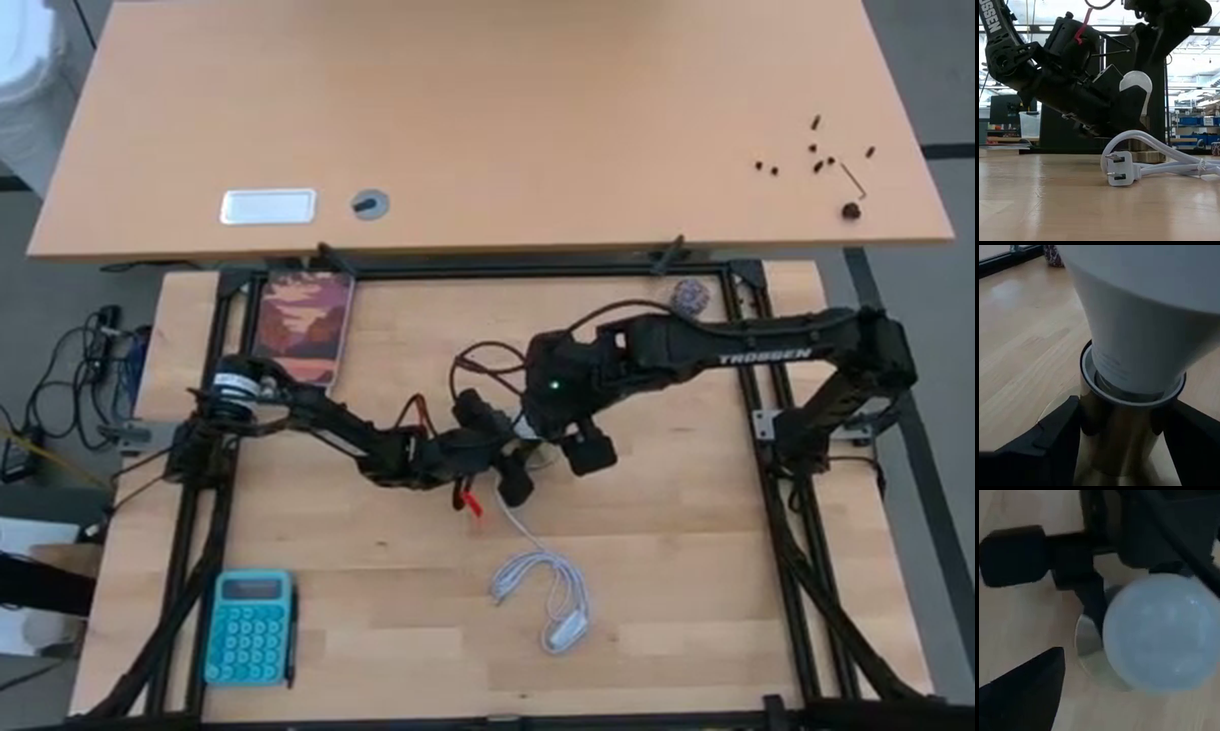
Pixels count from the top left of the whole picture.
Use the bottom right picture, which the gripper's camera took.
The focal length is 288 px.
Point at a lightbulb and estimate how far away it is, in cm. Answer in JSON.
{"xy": [1162, 642], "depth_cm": 13.7}
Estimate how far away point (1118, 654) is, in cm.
13.9
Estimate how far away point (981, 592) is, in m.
0.26
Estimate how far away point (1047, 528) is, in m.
0.28
